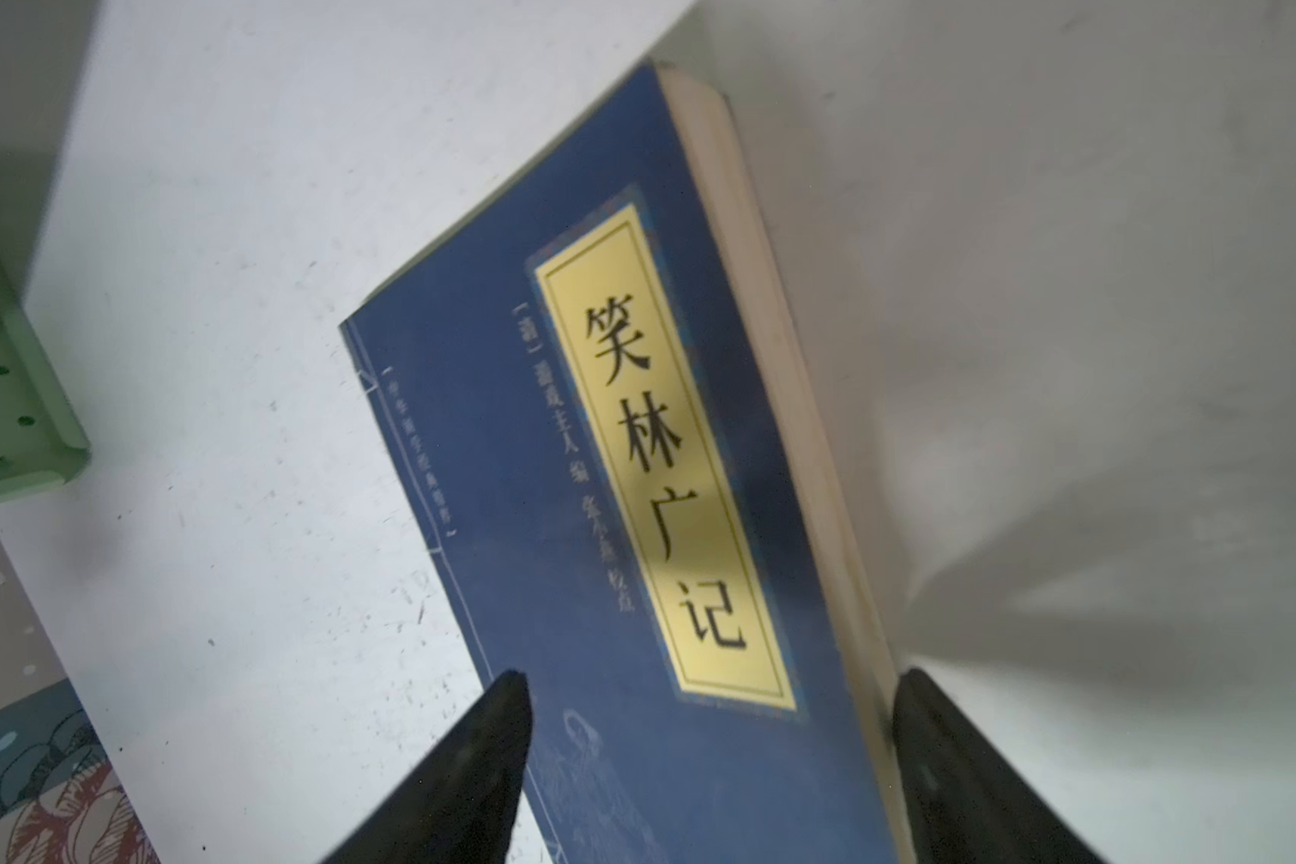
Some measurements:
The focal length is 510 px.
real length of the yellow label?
0.090 m
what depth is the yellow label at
0.095 m
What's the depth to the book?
0.102 m
